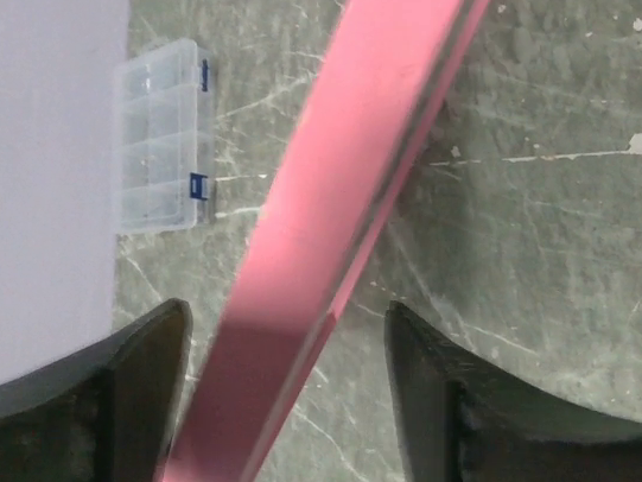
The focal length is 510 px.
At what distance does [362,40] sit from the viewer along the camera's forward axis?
0.104 meters

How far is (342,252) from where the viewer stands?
0.112 meters

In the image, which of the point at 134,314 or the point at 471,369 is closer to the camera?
the point at 471,369

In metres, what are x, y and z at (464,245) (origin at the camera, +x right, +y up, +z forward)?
(0.112, -0.003, 0.403)

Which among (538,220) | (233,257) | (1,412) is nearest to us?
(1,412)

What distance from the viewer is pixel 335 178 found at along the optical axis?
11.0 centimetres

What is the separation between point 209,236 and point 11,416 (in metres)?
0.502

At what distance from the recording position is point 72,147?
24.24 inches

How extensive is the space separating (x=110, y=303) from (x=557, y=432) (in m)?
0.672

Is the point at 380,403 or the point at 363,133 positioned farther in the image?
the point at 380,403

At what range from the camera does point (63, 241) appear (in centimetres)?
60.7

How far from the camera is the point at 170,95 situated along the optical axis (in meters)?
0.549

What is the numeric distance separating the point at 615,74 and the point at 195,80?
38.2 cm

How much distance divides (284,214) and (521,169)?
313 mm

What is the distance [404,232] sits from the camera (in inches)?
17.05

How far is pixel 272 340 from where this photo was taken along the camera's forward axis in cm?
12.0

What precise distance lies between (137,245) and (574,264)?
1.611 feet

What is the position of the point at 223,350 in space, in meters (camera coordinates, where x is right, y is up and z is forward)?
(-0.024, -0.027, 0.124)

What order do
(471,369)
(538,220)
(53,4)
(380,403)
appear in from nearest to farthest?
(471,369) → (538,220) → (380,403) → (53,4)

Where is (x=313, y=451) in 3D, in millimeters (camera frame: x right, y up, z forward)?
(-7, -196, 471)

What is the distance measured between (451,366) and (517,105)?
0.336 meters

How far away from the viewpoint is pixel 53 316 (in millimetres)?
597
